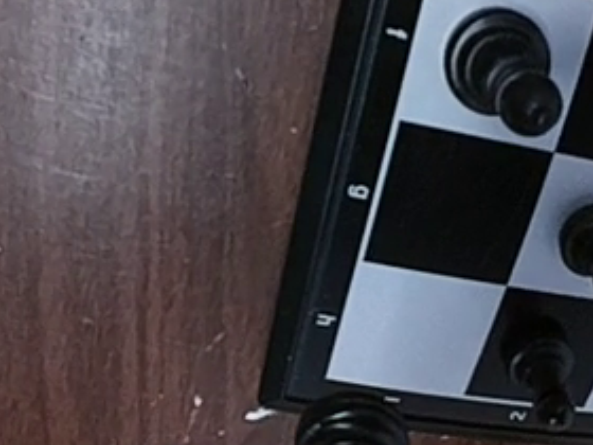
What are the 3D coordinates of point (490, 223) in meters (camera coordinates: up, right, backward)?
(-0.001, 0.039, -0.142)

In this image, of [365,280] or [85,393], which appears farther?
[85,393]

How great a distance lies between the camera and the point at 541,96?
0.10 metres

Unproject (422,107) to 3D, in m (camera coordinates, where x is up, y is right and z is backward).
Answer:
(0.021, 0.023, -0.131)

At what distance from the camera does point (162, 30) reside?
145 millimetres

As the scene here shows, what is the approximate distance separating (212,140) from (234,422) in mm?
83

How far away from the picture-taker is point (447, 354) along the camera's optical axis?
6.22 inches

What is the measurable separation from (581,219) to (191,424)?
119 mm

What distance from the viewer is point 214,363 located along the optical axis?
7.26 inches

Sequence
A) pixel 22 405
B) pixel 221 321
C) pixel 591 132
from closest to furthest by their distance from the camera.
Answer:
pixel 591 132
pixel 221 321
pixel 22 405

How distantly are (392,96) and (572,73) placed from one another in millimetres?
35

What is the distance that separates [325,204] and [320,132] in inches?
0.58

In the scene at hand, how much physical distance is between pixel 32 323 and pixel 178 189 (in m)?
0.06

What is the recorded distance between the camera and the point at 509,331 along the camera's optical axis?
154 millimetres

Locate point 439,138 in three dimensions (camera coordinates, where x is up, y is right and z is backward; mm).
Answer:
(16, 27, -134)

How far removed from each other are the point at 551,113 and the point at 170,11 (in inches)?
3.25

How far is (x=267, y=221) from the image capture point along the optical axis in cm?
16.4

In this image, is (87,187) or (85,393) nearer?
(87,187)

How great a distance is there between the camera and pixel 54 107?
0.15m

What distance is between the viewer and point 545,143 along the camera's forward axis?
0.13 meters

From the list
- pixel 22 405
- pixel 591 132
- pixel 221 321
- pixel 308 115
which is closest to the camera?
pixel 591 132

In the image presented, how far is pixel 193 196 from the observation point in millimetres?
162
